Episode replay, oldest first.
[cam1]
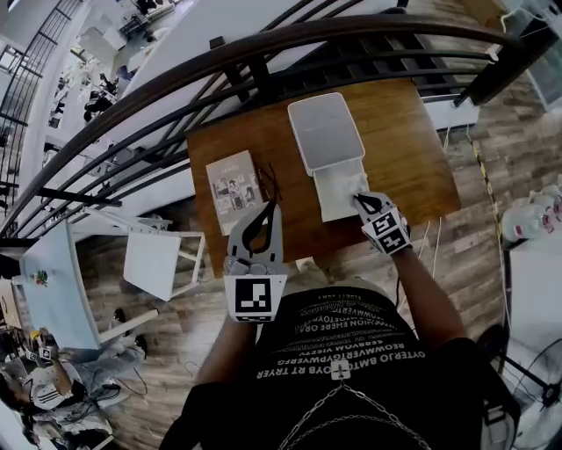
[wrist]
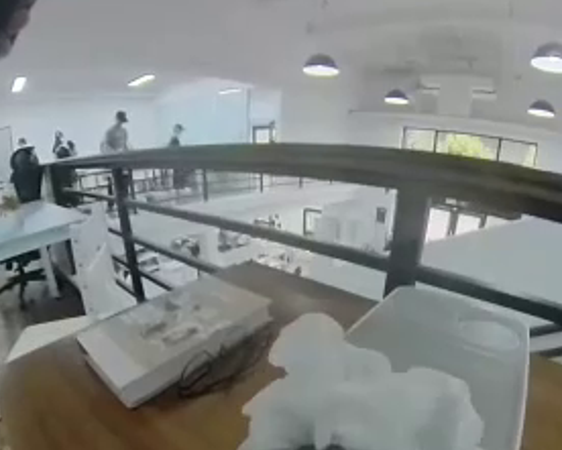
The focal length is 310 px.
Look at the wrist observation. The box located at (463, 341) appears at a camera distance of 31.8 cm.
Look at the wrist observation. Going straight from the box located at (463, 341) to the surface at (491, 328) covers 5.8 cm.
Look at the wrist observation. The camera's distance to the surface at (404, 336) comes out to 33.2 cm.
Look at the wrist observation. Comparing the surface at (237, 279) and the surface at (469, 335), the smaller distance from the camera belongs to the surface at (469, 335).
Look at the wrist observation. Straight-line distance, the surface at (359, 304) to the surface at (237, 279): 28.2 cm.
